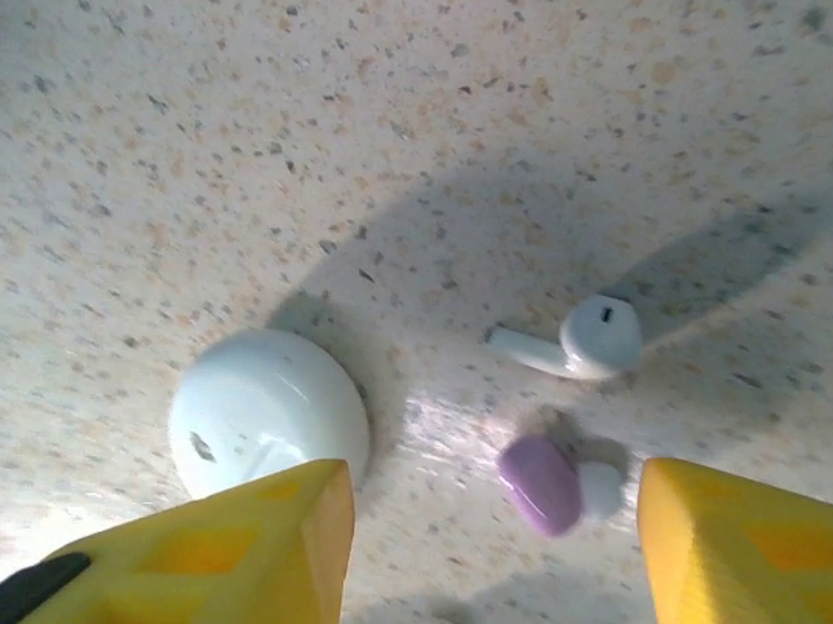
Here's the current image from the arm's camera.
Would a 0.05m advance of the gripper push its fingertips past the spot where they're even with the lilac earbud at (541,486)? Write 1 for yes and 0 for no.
1

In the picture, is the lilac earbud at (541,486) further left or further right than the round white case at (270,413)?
right

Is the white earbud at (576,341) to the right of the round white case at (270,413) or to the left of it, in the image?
right

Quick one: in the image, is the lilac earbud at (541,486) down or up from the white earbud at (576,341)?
down

